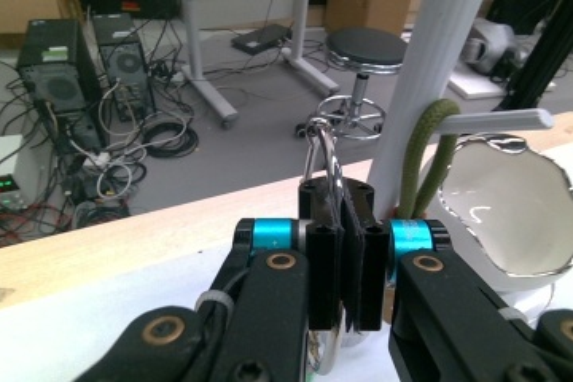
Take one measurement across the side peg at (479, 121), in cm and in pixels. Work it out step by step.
Actual size ≈ 3.9 cm
Opposite edges: (439, 124), (552, 118)
Size in pixels = √((552 - 439)² + (124 - 118)²) = 113 px
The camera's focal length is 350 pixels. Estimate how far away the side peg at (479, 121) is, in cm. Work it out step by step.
Distance from the camera = focal length · actual size / size in pixels = 350 · 3.9 / 113 = 12.1 cm
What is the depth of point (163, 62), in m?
1.796
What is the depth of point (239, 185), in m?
1.314
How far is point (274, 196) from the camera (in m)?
0.398
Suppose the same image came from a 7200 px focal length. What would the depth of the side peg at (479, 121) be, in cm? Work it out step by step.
Distance from the camera = focal length · actual size / size in pixels = 7200 · 3.9 / 113 = 248.5 cm
